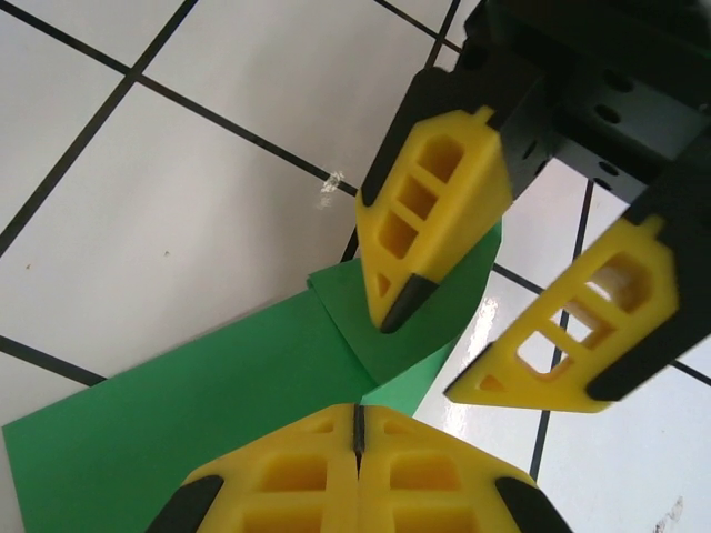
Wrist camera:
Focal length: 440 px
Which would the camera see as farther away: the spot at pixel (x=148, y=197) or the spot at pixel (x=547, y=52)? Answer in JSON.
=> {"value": "spot at pixel (x=148, y=197)"}
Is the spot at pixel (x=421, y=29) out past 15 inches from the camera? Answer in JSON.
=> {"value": false}
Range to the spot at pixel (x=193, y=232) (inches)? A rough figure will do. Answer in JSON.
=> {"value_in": 6}
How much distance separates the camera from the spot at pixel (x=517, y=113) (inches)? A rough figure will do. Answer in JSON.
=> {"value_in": 4}
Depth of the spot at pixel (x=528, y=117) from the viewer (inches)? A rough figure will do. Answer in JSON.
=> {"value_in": 4}
